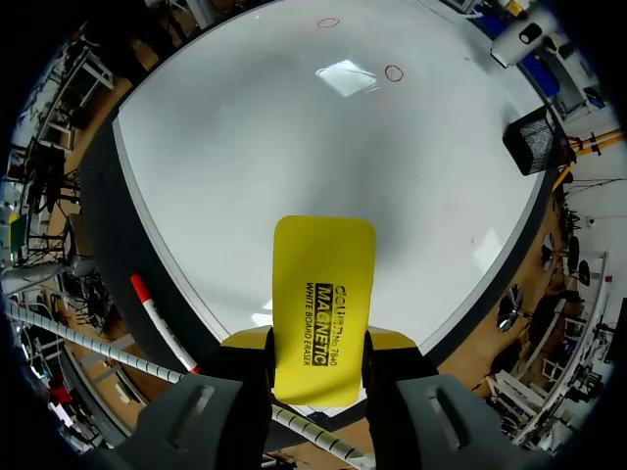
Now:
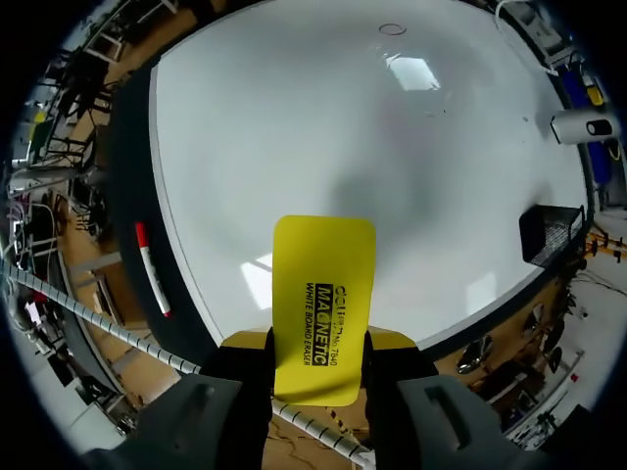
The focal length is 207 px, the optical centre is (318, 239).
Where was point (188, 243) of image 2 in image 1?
[196, 275]
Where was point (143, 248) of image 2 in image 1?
[146, 302]
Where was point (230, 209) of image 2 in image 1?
[235, 218]
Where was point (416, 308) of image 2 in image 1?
[458, 253]
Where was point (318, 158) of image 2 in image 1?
[310, 139]
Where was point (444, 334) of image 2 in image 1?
[491, 270]
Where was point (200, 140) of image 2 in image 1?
[182, 164]
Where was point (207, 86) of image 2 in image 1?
[175, 115]
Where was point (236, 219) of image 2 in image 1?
[245, 227]
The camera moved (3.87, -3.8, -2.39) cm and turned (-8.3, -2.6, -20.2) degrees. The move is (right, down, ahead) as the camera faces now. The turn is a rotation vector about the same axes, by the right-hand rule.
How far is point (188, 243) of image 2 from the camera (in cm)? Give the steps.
Same point in image 1: (196, 275)
Lens distortion: too large to triangulate
Depth ≈ 21.2 cm
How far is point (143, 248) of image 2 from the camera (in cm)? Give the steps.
Same point in image 1: (146, 302)
Lens distortion: too large to triangulate
Depth ≈ 21.5 cm
